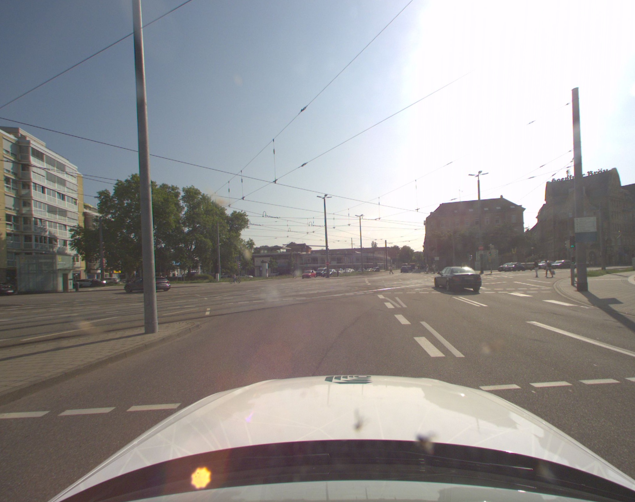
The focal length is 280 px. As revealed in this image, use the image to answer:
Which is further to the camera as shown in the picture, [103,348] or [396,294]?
[396,294]

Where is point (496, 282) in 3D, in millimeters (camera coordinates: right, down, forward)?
(13802, 2398, 20356)

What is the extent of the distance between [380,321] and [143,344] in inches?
222

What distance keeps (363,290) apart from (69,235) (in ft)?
205

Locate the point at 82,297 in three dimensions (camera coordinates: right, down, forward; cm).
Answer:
(-1874, 380, 2451)

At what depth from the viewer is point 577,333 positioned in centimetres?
575

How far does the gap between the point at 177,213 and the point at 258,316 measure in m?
52.0

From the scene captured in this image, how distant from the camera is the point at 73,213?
58.7 m

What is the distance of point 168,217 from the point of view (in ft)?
168

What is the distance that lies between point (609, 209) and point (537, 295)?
92140mm

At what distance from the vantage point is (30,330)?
9.16 metres

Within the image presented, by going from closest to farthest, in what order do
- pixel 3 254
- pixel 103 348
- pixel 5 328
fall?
pixel 103 348 → pixel 5 328 → pixel 3 254

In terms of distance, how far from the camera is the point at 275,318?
9.01 metres

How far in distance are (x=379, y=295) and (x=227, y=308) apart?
7.39m

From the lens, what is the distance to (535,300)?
36.3 ft

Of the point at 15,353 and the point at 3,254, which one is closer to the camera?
the point at 15,353

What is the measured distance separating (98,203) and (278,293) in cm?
5425

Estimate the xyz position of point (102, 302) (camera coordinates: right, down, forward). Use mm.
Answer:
(-13375, 3240, 18980)

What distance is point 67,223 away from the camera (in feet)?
186

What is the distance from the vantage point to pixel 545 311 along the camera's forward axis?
8606 mm

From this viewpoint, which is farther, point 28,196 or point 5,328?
point 28,196

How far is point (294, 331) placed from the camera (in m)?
7.13

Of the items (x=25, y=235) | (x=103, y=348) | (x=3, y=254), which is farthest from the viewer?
(x=25, y=235)
